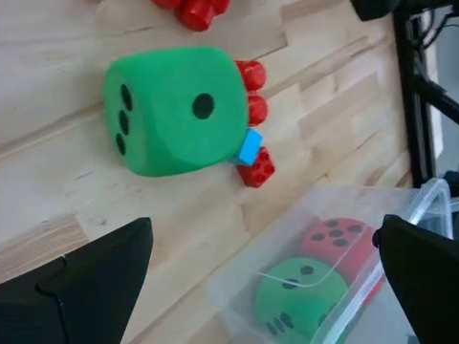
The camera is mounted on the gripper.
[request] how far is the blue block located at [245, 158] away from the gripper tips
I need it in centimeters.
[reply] Approx. 18.7 centimeters
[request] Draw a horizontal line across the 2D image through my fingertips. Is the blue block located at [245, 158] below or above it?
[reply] Above
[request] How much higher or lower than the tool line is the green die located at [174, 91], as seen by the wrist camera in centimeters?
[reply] Up: 3.9 centimeters
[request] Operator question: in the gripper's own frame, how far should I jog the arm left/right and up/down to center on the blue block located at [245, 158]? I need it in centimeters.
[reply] Left: 0.2 centimeters; down: 3.0 centimeters
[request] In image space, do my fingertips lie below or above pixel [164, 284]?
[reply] Above
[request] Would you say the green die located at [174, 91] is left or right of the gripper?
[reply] Left
